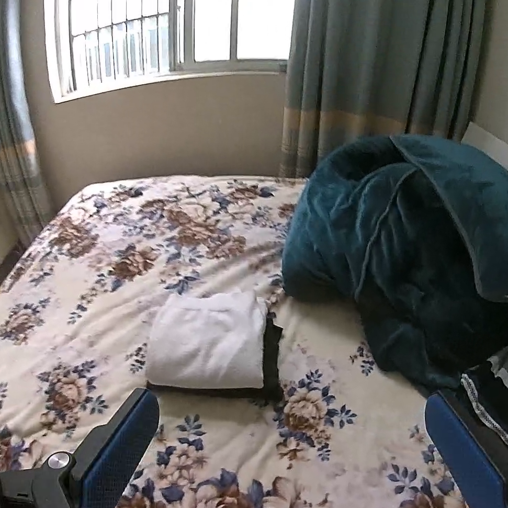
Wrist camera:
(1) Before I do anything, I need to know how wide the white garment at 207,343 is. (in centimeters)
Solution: My estimate is 29 centimetres.
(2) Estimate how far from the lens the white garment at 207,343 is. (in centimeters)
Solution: Maybe 76 centimetres.
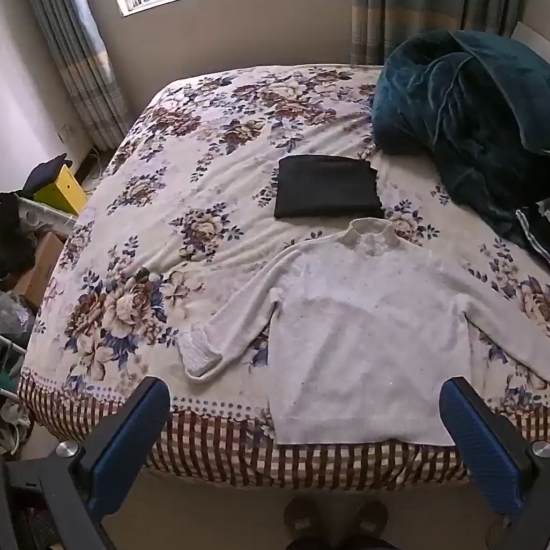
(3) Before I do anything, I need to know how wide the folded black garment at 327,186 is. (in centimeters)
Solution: My estimate is 28 centimetres.
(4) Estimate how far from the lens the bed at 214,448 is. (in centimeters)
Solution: Maybe 61 centimetres.
